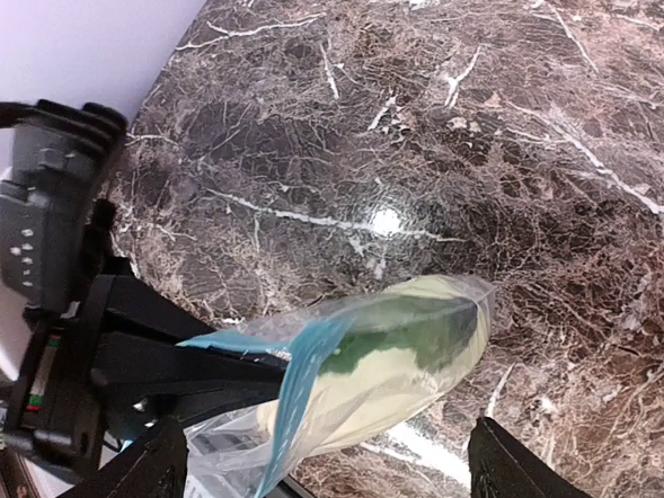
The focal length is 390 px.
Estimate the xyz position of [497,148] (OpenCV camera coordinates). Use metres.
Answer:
(0.129, -0.078, 0.274)

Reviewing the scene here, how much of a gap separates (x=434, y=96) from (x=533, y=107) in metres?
0.09

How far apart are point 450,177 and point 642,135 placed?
16.2cm

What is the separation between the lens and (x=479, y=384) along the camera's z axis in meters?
0.25

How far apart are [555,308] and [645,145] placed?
0.14 meters

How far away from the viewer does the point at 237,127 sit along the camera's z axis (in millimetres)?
413

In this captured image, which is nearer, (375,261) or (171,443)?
(171,443)

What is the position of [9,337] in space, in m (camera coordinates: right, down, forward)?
(-0.104, 0.029, 0.092)

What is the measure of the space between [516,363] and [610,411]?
7.9 cm

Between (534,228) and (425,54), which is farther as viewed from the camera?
(425,54)

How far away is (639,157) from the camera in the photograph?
21.8 cm

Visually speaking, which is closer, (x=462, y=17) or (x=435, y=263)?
(x=435, y=263)

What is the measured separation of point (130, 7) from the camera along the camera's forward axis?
0.48 metres

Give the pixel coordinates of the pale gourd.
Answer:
[395, 370]

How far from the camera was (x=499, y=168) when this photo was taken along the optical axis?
0.887 ft

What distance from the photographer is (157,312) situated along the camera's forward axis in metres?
0.13

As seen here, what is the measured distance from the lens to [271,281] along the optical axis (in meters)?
0.35

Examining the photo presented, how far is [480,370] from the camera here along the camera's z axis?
0.25 m
